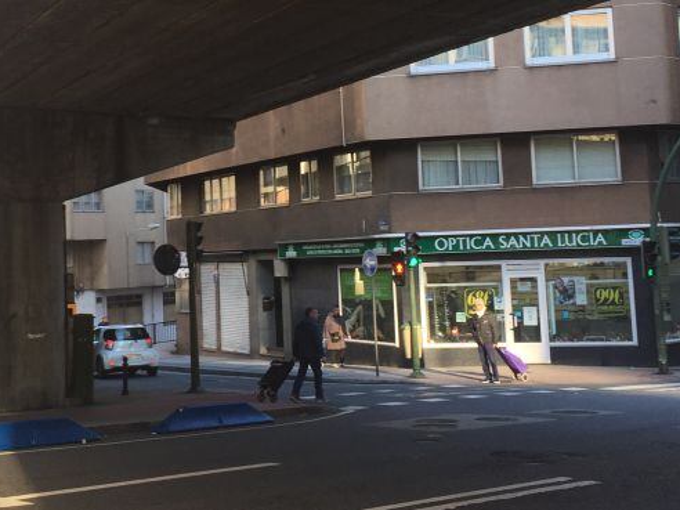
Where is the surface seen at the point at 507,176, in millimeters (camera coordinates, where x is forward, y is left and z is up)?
(26227, -4494, 2157)

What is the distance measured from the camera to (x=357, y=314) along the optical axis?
28.0m

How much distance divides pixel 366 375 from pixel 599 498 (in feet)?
52.8

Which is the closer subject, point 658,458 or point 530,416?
point 658,458

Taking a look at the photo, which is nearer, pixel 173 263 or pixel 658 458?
pixel 658 458

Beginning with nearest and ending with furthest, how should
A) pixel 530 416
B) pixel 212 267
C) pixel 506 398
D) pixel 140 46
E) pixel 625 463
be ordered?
pixel 625 463 → pixel 140 46 → pixel 530 416 → pixel 506 398 → pixel 212 267

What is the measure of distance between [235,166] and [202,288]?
17.4 ft

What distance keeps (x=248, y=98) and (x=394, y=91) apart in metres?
10.6

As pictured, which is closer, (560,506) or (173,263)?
(560,506)

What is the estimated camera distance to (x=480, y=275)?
26363mm

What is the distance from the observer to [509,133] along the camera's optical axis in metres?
26.0

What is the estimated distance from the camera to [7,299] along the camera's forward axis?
47.9 ft

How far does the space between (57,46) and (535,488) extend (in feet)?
25.4

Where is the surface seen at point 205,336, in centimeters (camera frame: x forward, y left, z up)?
(3392, 501, -304)

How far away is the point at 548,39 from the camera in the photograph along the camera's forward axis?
26308 millimetres

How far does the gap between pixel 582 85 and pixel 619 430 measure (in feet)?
50.3

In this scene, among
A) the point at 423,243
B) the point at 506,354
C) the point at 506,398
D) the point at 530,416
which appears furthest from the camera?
the point at 423,243

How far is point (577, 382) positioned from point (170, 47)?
1337cm

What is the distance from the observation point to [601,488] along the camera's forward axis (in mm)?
8413

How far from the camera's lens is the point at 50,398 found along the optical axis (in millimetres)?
14841

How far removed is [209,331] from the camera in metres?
33.6

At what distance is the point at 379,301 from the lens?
2736 cm

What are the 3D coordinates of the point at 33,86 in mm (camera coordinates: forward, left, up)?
(13372, 4607, 2560)
